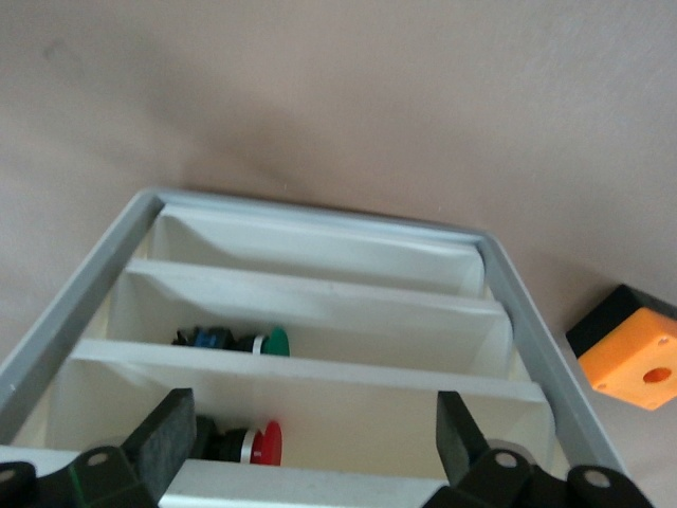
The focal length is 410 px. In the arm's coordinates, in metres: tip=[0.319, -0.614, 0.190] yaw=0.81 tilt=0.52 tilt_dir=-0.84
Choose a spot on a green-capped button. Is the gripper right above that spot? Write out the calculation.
Green-capped button: at (268, 344)
Where the gripper would land: (337, 193)
Offset right in the image ≈ -0.045 m
Offset up in the image ≈ -0.065 m
Image right, in the arm's axes = (cos(yaw), sin(yaw)) = (cos(0.81), sin(0.81)) = (0.689, 0.724)
Image up, in the arm's axes = (-sin(yaw), cos(yaw)) = (-0.724, 0.689)
Move = offset right × image right + offset up × image up = -0.045 × (0.689, 0.724) + (-0.065) × (-0.724, 0.689) = (0.016, -0.077) m
Target = tip + move = (0.319, -0.614) + (0.016, -0.077) = (0.335, -0.691) m
Length of the move = √(0.016² + (-0.077)²) = 0.079 m
Lined up (within 0.02 m)? 0.079 ≥ 0.02, so no
